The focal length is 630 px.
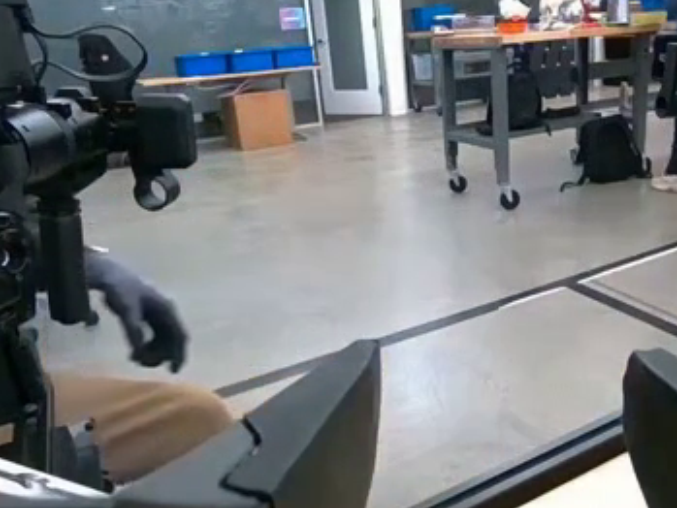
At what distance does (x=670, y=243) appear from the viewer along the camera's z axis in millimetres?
2903

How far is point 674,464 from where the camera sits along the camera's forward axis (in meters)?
0.078

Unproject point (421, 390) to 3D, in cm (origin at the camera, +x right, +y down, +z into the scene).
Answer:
(27.3, 44.2, 202.0)

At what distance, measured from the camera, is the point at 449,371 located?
2.115 metres

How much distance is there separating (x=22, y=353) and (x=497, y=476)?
33.1cm

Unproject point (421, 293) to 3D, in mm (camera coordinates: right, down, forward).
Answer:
(366, 172, 2707)

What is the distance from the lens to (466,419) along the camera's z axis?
1.841 meters

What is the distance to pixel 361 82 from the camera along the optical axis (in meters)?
5.593

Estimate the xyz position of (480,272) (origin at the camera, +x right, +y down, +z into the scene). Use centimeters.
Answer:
(65.7, 8.5, 285.4)

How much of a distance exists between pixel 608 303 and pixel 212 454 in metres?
2.594

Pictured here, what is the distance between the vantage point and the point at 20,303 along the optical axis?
1.502 feet

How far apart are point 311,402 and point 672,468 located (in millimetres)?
49

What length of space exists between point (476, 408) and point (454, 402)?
76 mm

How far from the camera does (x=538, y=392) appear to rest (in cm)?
191.8

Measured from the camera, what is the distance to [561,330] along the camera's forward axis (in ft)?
7.440

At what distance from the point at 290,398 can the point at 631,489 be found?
31.8 centimetres

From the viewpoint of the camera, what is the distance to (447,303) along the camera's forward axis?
2588 millimetres
